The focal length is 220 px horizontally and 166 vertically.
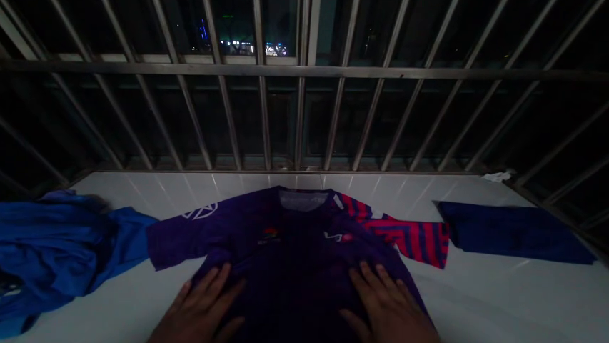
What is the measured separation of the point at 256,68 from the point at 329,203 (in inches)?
19.98

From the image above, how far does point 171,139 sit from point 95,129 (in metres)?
0.238

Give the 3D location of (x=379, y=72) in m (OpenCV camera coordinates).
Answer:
(0.182, -0.316, 0.514)

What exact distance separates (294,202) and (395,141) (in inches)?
15.75

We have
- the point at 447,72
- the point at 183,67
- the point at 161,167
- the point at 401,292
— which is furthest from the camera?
the point at 161,167

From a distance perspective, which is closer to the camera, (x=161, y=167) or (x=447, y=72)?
(x=447, y=72)

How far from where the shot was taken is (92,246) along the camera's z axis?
453mm

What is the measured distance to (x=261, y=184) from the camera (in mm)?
858

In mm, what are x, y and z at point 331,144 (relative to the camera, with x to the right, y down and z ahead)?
(83, -113, 701)

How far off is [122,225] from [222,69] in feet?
1.827

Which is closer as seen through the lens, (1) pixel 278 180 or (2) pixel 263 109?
(2) pixel 263 109

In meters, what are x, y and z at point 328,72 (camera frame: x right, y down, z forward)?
(0.058, -0.318, 0.512)

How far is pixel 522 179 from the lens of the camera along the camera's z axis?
2.511 ft

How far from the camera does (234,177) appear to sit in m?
0.819

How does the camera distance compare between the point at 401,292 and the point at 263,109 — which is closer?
the point at 401,292

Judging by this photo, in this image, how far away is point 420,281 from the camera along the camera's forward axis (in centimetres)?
47.5

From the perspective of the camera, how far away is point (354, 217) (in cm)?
60.5

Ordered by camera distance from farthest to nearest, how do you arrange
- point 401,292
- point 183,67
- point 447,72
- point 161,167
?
1. point 161,167
2. point 447,72
3. point 183,67
4. point 401,292

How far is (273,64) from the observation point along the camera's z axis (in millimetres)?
503

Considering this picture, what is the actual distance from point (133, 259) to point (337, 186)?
2.099 ft

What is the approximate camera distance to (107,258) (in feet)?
1.553

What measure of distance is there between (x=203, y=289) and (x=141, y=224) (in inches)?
11.72

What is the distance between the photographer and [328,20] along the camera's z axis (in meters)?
0.474
